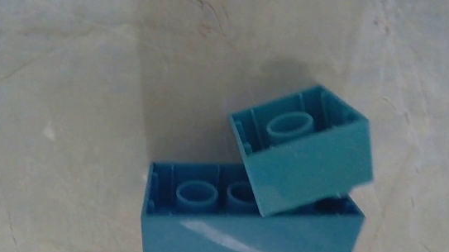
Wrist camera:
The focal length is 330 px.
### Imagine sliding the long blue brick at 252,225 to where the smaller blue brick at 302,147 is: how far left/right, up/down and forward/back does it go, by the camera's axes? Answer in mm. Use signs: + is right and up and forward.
11, 21, -11

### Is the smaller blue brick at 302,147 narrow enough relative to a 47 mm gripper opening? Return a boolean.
True

